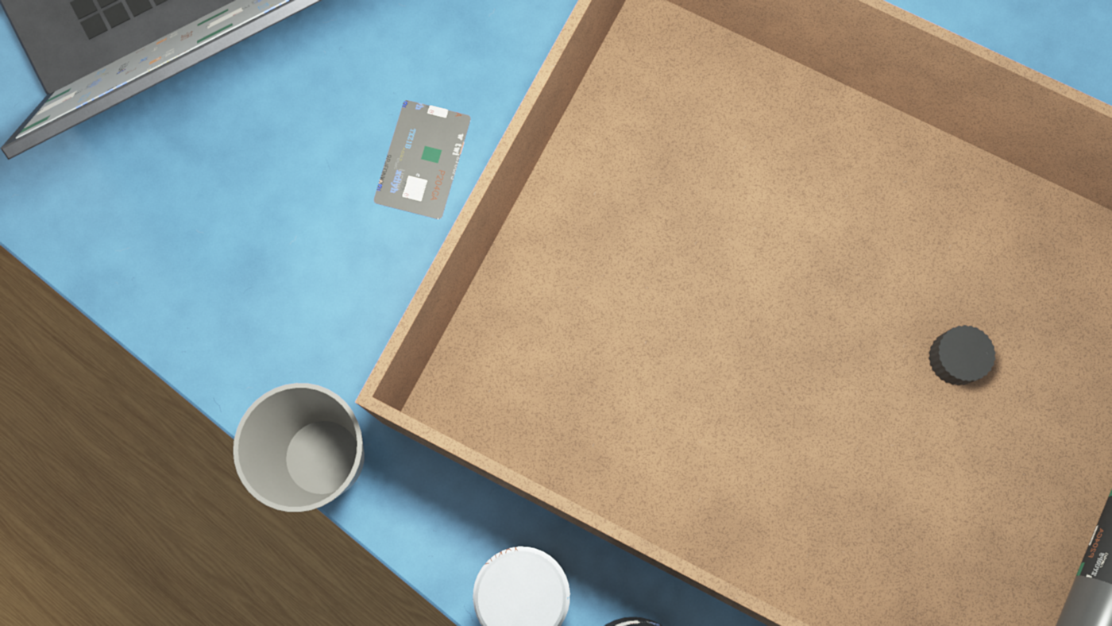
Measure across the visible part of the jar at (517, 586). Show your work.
Actual size ≈ 5.7 cm
Endpoints: (474, 586), (568, 586)
Size in the image = 568 − 474 = 94 px
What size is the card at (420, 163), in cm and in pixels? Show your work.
Actual size ≈ 8.6 cm
Endpoints: (406, 211), (437, 107)
Size in the image = √((437 − 406)² + (211 − 107)²) = 109 px
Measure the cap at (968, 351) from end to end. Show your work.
Actual size ≈ 4.6 cm
Endpoints: (933, 370), (991, 340)
Size in the image = √((991 − 933)² + (370 − 340)²) = 65 px
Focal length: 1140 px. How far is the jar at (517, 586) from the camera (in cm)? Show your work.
Distance from the camera = focal length × actual size ÷ size in the image = 1140 × 5.7 ÷ 94 = 69.1 cm
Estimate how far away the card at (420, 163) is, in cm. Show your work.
Distance from the camera = focal length × actual size ÷ size in the image = 1140 × 8.6 ÷ 109 = 89.9 cm
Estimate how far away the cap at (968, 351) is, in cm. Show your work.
Distance from the camera = focal length × actual size ÷ size in the image = 1140 × 4.6 ÷ 65 = 80.7 cm
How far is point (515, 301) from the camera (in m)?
0.84
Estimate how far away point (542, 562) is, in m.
0.69
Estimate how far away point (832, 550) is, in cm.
80.6
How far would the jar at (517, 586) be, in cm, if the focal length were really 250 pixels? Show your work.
Distance from the camera = focal length × actual size ÷ size in the image = 250 × 5.7 ÷ 94 = 15.2 cm
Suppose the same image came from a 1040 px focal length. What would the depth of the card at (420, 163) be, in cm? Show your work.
Distance from the camera = focal length × actual size ÷ size in the image = 1040 × 8.6 ÷ 109 = 82.1 cm
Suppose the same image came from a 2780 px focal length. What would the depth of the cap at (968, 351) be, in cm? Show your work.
Distance from the camera = focal length × actual size ÷ size in the image = 2780 × 4.6 ÷ 65 = 196.7 cm
